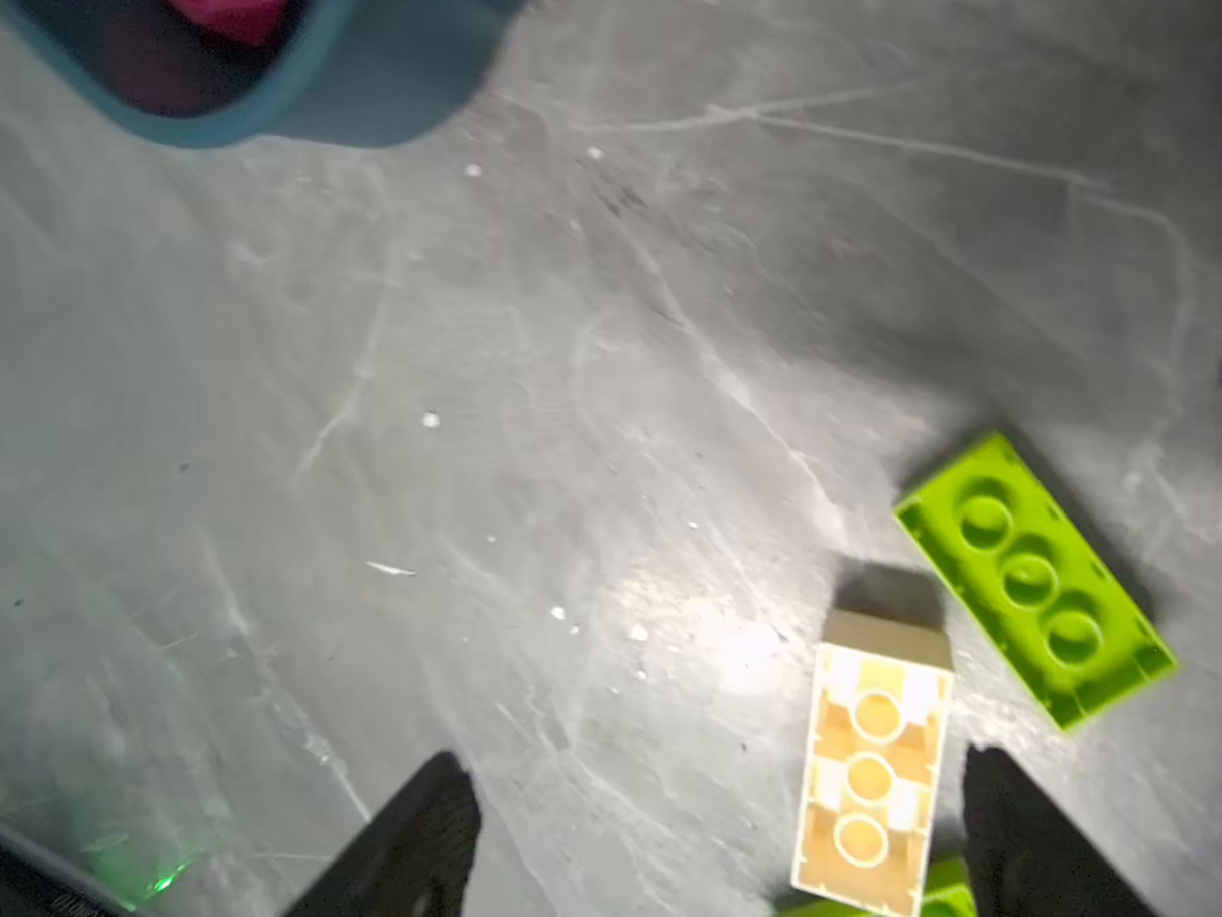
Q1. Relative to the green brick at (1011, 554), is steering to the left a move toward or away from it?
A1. away from

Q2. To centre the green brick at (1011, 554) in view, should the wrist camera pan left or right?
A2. right

